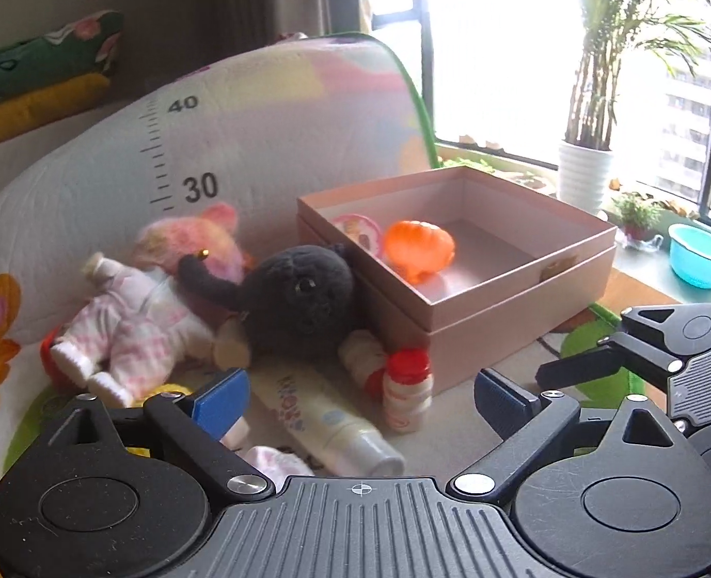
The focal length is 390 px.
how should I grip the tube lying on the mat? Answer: Gently around the body, without squeezing hard.
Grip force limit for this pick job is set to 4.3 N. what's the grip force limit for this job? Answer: The grip force limit is 4.3 N.
Tell me if the red-capped bottle seen at [407, 390] is beyond 9 centimeters from the camera. Yes or no? Answer: yes
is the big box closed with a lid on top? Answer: No, its top is open.
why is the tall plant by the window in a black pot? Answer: The pot is actually white, not black.
What distance separates the red-capped bottle seen at [407, 390] from the black plush seen at [302, 296] in cm? A rough figure will do. Answer: 8 centimeters
Given the orange toy seen at [419, 247] and the pink box seen at [492, 310], return the one farther from the camera. Answer: the orange toy
